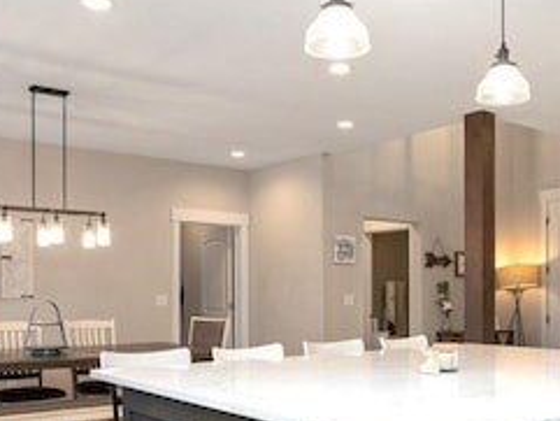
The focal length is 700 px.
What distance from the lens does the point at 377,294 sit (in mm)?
9963

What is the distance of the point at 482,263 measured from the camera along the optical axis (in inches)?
204

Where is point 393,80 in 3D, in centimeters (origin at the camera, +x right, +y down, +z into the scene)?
(80, -87, 496)

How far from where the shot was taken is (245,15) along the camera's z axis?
391cm

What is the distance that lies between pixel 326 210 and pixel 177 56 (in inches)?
131

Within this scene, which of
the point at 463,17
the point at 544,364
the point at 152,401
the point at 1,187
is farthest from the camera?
the point at 1,187

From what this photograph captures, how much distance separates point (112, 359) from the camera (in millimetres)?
2878

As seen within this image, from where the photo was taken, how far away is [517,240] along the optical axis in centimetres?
967

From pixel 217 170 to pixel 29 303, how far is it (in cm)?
262

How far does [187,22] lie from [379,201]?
15.2 feet

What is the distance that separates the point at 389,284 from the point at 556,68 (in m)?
5.32

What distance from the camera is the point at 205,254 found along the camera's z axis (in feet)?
29.6

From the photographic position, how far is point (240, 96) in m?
5.44

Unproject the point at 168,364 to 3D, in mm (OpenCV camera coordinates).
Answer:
(-463, 649, 2886)

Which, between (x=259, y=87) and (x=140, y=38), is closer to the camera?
(x=140, y=38)

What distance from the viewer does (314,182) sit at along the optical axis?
7.64m

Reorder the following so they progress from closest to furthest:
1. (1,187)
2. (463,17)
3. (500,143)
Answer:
1. (463,17)
2. (1,187)
3. (500,143)

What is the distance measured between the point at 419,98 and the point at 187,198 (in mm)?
3405

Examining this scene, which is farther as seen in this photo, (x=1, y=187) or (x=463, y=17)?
(x=1, y=187)

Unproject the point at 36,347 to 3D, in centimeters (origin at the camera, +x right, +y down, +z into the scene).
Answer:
(-187, 108, 539)

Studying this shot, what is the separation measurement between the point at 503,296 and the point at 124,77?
6.59 m

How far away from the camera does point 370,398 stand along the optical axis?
194 centimetres

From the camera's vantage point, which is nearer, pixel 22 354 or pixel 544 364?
pixel 544 364
